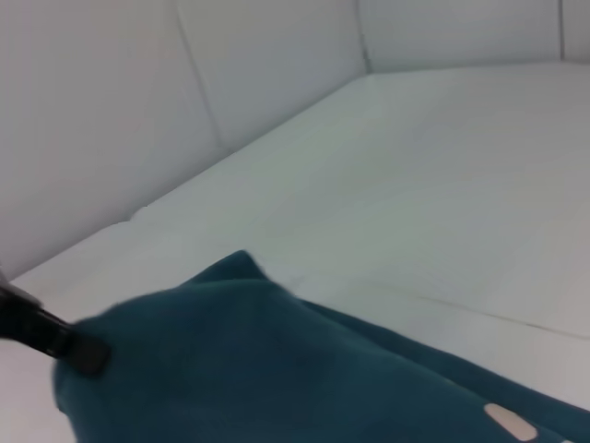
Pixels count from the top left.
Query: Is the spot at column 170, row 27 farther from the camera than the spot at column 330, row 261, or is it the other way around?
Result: The spot at column 170, row 27.
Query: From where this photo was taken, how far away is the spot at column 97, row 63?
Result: 751 millimetres.
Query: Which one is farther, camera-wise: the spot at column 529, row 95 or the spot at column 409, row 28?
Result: The spot at column 409, row 28.
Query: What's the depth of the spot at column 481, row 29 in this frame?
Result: 904 millimetres.
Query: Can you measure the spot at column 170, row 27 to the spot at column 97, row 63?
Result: 125 millimetres.
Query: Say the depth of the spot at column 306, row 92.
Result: 1040 millimetres.
